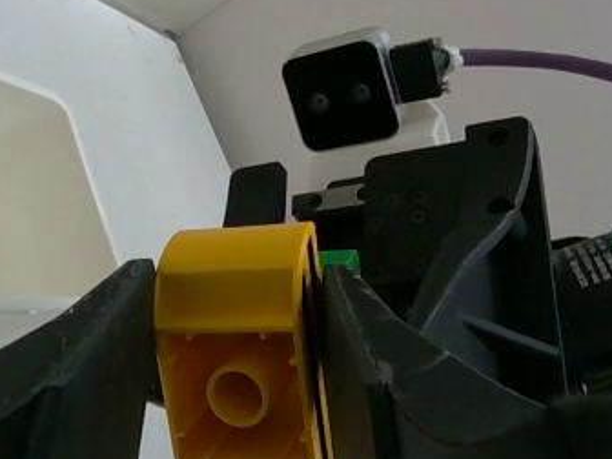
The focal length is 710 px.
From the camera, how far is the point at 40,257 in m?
0.41

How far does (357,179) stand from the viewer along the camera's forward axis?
0.918 ft

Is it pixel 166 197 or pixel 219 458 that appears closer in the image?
pixel 219 458

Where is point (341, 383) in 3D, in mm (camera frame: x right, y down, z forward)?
(5, 23, 107)

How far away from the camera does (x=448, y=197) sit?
0.24 meters

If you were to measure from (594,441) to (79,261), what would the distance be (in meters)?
0.39

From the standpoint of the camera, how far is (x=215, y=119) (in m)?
0.92

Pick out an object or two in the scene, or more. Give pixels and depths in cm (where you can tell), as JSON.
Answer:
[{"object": "green brick", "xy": [341, 259]}, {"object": "yellow brick", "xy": [239, 383], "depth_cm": 14.7}]

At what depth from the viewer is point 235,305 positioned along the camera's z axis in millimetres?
139

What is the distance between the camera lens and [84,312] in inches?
4.35

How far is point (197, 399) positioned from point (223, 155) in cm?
73.1

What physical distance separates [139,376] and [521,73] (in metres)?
0.74

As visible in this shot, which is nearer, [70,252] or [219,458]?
[219,458]

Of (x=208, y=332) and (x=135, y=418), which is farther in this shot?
(x=208, y=332)

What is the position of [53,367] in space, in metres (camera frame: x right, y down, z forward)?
(-0.032, 0.017, 0.088)

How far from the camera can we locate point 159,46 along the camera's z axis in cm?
85.8

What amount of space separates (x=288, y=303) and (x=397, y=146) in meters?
0.16

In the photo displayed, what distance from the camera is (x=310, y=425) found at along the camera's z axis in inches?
5.63
